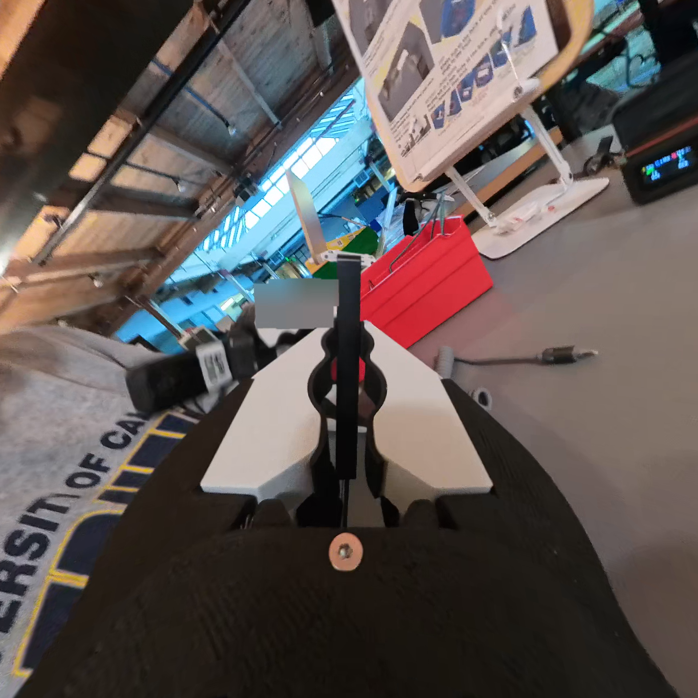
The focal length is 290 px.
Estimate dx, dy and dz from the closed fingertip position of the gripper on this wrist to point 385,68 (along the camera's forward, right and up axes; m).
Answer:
(0.355, 0.064, 0.473)

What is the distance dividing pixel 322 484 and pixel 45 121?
9.794 feet

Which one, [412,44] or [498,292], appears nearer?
[498,292]

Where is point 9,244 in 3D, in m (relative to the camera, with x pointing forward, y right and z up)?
(2.381, -2.762, 0.850)

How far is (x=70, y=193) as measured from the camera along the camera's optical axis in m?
3.346

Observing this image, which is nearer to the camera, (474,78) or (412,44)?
(474,78)

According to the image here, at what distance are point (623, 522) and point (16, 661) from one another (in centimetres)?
31.7

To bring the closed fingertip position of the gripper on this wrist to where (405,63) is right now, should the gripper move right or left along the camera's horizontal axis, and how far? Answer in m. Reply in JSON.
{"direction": "right", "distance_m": 0.092}

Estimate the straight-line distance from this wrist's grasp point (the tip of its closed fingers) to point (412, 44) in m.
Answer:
0.560

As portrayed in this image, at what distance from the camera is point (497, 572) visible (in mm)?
48

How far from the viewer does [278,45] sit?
13.358 ft

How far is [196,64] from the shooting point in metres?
2.776

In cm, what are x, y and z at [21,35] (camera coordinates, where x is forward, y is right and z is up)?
(165.4, -185.1, 176.9)

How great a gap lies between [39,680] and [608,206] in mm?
516

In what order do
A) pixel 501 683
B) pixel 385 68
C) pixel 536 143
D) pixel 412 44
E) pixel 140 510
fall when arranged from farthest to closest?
pixel 536 143, pixel 385 68, pixel 412 44, pixel 140 510, pixel 501 683

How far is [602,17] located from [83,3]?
4.455 m

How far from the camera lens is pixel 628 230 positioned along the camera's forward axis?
0.289 m

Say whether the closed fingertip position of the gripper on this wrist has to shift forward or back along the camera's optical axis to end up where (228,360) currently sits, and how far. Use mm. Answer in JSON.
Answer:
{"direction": "forward", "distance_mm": 124}

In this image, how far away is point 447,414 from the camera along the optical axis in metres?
0.082

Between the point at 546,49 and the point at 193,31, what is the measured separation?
426.5cm

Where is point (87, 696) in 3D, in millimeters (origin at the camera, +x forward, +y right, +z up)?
(37, -33, -44)

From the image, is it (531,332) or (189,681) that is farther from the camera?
(531,332)

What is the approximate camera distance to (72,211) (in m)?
3.481

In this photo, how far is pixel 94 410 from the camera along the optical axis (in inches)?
11.00

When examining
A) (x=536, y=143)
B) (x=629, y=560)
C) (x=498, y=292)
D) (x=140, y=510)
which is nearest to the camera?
(x=140, y=510)

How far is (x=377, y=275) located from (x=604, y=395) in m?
0.440

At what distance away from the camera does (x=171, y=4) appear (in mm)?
1612
